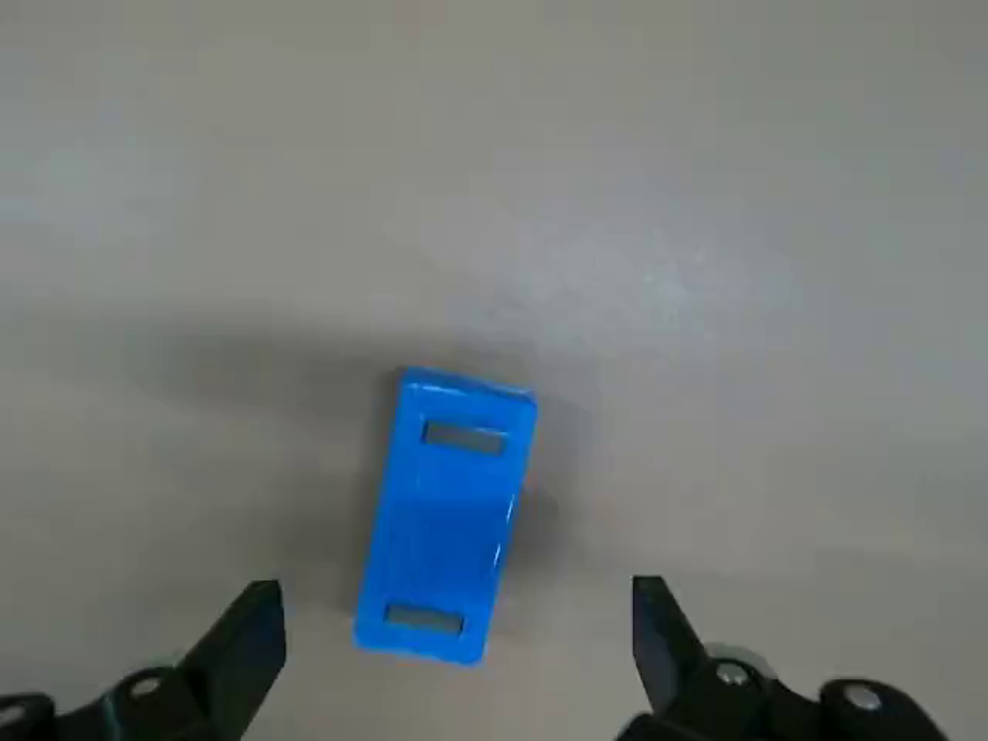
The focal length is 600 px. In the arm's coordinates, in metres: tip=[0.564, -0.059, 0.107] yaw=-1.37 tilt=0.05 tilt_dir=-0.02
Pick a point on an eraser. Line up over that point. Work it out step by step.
Eraser: pixel (446, 517)
Going straight down, the gripper lands at: (472, 507)
Offset right in the picture ≈ -0.009 m
Offset up in the picture ≈ -0.003 m
Picture right, in the arm's axes = (cos(yaw), sin(yaw)) = (cos(-1.37), sin(-1.37)) = (0.199, -0.980)
Picture up, in the arm's axes = (-sin(yaw), cos(yaw)) = (0.980, 0.199)
Move = offset right × picture right + offset up × picture up = -0.009 × (0.199, -0.980) + (-0.003) × (0.980, 0.199) = (-0.005, 0.008) m
Target = tip + move = (0.564, -0.059) + (-0.005, 0.008) = (0.559, -0.051) m
Length of the move = √((-0.005)² + 0.008²) = 0.009 m
Lined up to begin with (within 0.02 m)? 0.009 < 0.02, so yes
